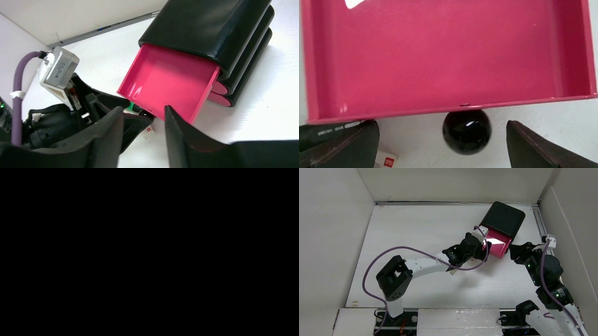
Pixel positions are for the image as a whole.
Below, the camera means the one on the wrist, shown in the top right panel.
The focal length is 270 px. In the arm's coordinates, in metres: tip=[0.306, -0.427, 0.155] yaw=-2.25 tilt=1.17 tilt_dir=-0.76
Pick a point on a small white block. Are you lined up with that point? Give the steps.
Small white block: pixel (386, 167)
Going straight down, the gripper lands at: (421, 147)
Gap right in the picture: about -0.036 m
Gap up in the picture: about -0.021 m
Picture right, in the arm's axes = (cos(yaw), sin(yaw)) = (cos(-2.25), sin(-2.25)) = (-0.628, -0.778)
Picture up, in the arm's axes = (-sin(yaw), cos(yaw)) = (0.778, -0.628)
Move = gap right * picture right + gap up * picture up = -0.036 * (-0.628, -0.778) + (-0.021) * (0.778, -0.628) = (0.006, 0.041) m
New position = tip + move = (0.306, -0.427) + (0.006, 0.041) = (0.312, -0.386) m
Length of the move = sqrt(0.006^2 + 0.041^2) = 0.041 m
Lined up (within 0.02 m)? 0.041 >= 0.02, so no
